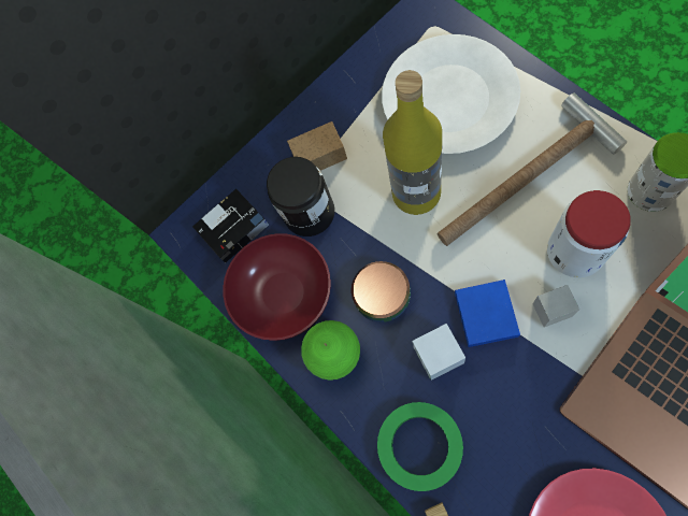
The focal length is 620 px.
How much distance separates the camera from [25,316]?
62.2 centimetres

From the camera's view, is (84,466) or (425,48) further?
(425,48)

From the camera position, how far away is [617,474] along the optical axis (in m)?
0.78

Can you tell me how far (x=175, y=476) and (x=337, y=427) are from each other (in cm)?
31.0

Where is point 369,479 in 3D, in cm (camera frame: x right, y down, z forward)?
(6.8, 59.7, 166.0)

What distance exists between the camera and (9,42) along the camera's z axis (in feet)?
2.26

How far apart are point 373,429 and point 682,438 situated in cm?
40.0

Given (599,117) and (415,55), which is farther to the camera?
(415,55)

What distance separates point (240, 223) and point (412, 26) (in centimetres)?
45.2

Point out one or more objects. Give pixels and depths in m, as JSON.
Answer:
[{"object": "can", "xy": [661, 174], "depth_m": 0.803}, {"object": "box", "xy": [230, 226], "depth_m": 0.959}, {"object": "jar", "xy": [588, 233], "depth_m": 0.768}]

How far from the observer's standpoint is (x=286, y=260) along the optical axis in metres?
0.95

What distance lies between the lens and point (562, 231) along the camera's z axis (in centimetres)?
79.6

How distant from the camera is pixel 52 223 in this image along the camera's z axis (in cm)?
204.2

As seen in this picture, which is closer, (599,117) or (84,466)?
(84,466)

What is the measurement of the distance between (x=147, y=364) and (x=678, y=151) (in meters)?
0.76

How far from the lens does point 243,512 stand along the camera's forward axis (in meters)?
0.69

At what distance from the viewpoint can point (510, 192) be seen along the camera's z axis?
3.015 ft

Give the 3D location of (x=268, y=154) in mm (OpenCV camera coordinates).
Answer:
(-125, -172, 1022)
